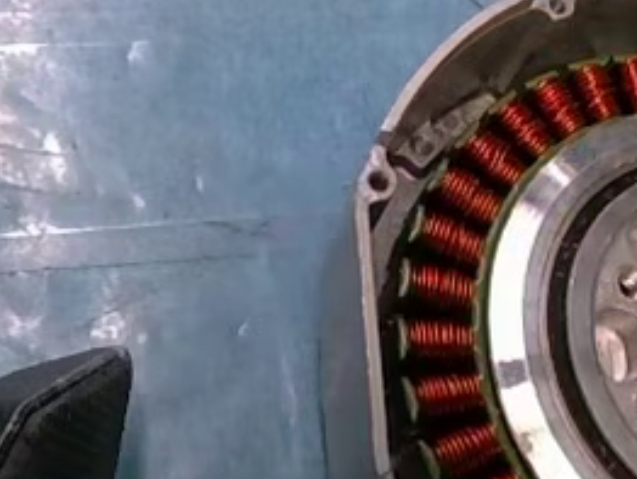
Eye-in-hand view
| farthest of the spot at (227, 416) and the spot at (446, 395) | the spot at (227, 416) |
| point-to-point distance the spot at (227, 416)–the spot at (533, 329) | 41mm |
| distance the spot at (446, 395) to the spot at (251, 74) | 61mm |
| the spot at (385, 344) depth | 103mm |
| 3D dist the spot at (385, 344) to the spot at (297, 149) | 42mm |
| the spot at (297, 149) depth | 136mm |
